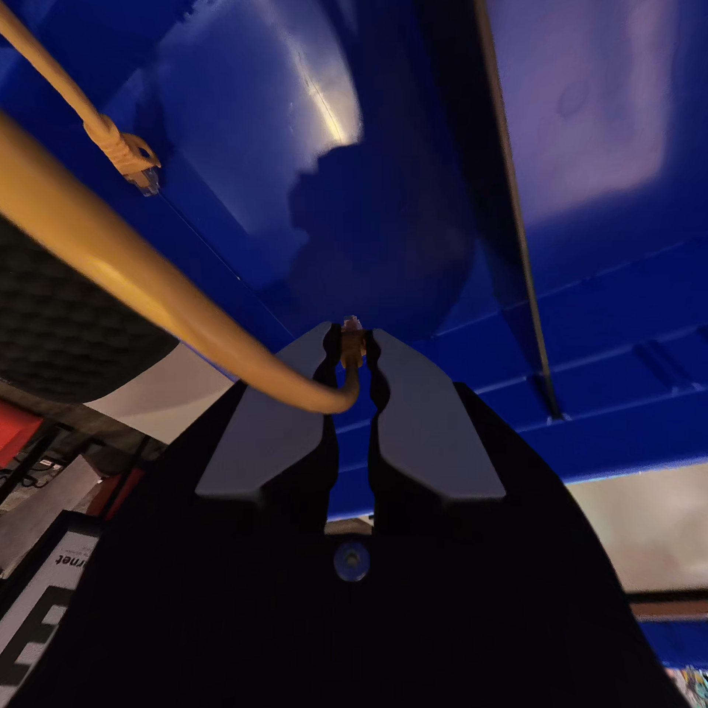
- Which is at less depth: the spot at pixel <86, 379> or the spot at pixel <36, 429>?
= spot at pixel <86, 379>
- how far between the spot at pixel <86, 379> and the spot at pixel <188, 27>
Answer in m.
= 0.226
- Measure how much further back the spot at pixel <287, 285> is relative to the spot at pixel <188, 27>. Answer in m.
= 0.074
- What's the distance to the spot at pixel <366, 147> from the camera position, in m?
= 0.130
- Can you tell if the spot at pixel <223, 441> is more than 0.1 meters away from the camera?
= No
